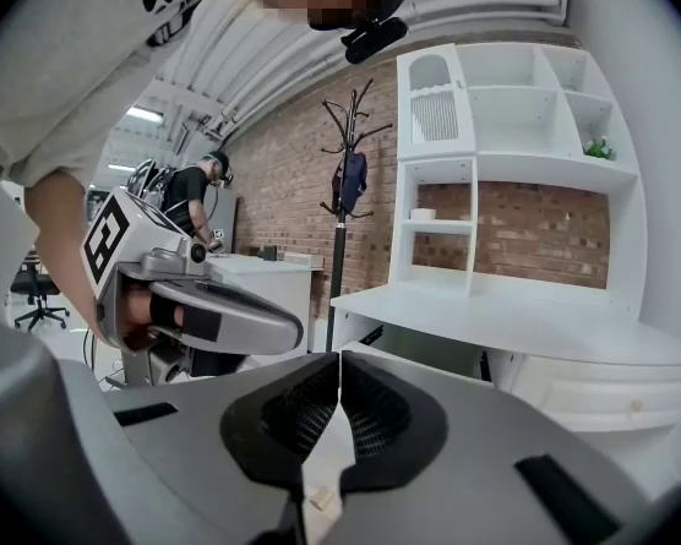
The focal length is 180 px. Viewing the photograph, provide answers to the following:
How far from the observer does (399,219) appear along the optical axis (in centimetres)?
71.0

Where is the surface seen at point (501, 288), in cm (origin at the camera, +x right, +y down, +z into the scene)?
(68.7, 7.7, 65.2)

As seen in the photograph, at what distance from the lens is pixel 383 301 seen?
512 millimetres

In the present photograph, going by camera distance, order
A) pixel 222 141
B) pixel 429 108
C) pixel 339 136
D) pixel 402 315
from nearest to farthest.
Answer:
pixel 402 315
pixel 429 108
pixel 339 136
pixel 222 141

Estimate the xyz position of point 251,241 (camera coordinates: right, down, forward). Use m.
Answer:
(-0.885, -0.299, 1.727)

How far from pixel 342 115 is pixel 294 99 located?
2.353 feet

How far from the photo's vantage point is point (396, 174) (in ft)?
3.154

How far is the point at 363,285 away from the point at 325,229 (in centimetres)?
46.5

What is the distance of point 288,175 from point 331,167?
0.439 m

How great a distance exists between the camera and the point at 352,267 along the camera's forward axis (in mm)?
1163

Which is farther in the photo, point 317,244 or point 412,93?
point 317,244

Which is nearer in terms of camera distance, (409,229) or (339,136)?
(409,229)

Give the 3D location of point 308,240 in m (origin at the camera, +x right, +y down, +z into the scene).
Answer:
(-0.238, -0.233, 1.335)

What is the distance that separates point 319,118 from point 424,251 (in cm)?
130.4

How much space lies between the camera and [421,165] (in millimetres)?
658

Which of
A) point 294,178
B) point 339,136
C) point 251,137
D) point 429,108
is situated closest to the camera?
point 429,108

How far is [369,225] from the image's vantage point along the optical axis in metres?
1.080

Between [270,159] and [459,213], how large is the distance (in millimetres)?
1653

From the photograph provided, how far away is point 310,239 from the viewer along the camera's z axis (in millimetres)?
1323

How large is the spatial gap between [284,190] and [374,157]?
798mm

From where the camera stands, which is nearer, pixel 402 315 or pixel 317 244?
pixel 402 315

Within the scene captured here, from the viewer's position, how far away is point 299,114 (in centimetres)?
130.2

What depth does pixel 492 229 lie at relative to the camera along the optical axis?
734mm
